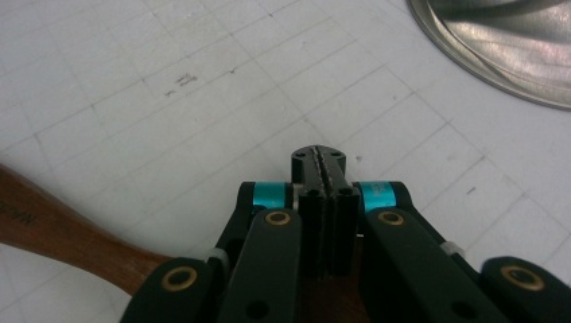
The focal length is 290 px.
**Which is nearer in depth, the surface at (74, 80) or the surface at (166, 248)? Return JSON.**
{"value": "surface at (166, 248)"}

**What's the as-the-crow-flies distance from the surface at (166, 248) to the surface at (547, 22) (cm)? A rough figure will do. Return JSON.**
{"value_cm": 19}

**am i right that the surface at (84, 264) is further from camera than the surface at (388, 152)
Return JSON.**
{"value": false}

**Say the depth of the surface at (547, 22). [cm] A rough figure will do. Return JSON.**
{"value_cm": 14}

